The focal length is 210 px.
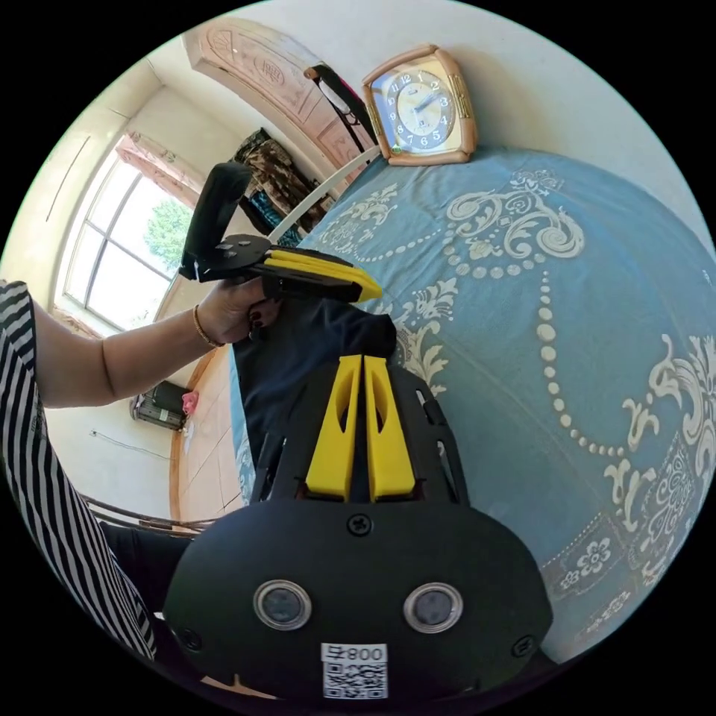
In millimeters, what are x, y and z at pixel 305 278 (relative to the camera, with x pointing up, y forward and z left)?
(65, 150, 42)

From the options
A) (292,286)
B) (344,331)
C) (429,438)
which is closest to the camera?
(429,438)

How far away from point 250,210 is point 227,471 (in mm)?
1852

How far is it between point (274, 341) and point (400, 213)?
285 mm

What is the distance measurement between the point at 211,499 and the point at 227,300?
1637 mm

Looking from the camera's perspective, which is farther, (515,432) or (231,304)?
(231,304)

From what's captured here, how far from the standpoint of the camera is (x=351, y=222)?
0.368 m

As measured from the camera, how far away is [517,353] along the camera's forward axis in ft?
0.415

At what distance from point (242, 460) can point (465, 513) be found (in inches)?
12.05

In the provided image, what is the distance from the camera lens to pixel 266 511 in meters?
0.045

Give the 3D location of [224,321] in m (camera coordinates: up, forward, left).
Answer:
(0.042, 0.181, 0.135)

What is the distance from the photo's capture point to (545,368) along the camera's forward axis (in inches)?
4.35

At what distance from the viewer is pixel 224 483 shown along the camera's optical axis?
3.305ft

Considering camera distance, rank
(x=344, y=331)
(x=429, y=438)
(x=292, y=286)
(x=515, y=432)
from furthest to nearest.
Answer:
(x=344, y=331), (x=292, y=286), (x=515, y=432), (x=429, y=438)

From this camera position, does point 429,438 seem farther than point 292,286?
No

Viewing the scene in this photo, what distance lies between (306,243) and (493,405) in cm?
50.7

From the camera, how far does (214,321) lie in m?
0.182

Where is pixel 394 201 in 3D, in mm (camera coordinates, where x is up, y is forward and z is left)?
(295, 310, -64)

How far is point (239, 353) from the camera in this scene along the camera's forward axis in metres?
0.323

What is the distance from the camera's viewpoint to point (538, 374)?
11.3 cm

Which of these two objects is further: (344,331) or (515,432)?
(344,331)

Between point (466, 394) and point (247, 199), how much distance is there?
73.05 inches

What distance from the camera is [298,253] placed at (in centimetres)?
16.7
